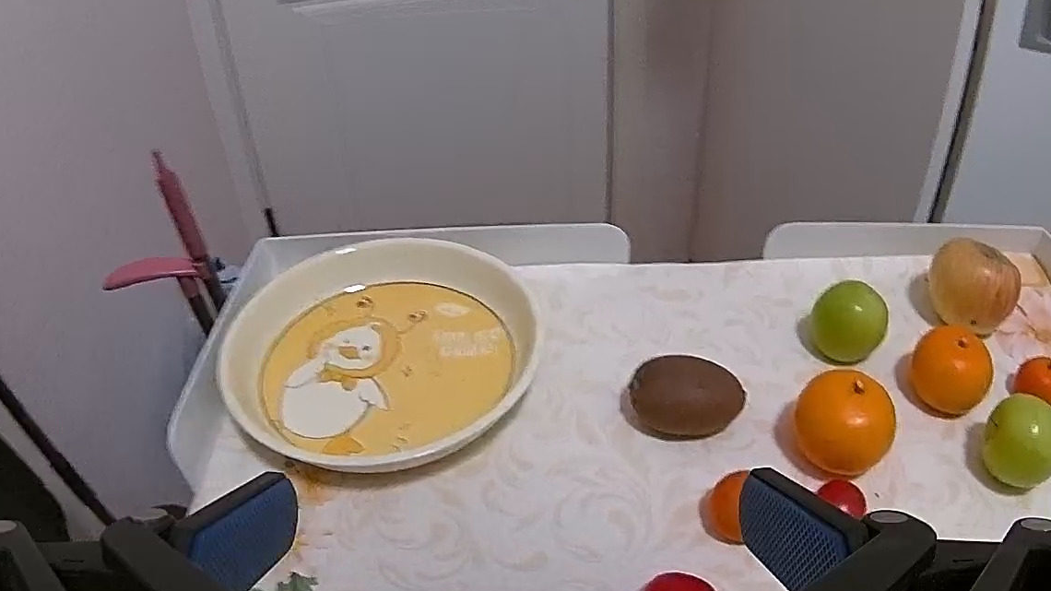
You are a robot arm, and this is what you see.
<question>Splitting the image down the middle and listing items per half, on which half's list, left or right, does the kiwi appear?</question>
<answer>Right</answer>
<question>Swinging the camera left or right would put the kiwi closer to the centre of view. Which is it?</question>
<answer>Right</answer>
